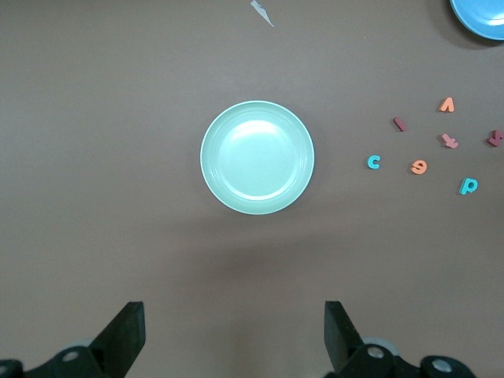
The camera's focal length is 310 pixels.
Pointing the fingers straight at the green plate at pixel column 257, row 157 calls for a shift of one inch right and four inches up.
